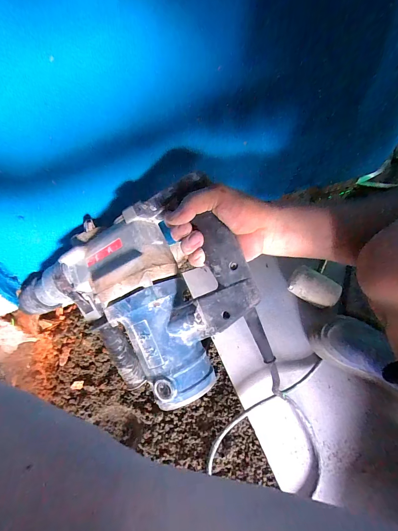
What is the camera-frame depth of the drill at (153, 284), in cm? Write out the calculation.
Edges: (178, 182), (277, 394)
Actual size parallel to the image plane ≈ 31.8 cm
Apparent size = √((277 − 178)² + (394 − 182)²) = 234 px
Focal length ≈ 260 px
Depth = focal length × actual size ÷ apparent size = 260 × 31.8 ÷ 234 = 35.3 cm
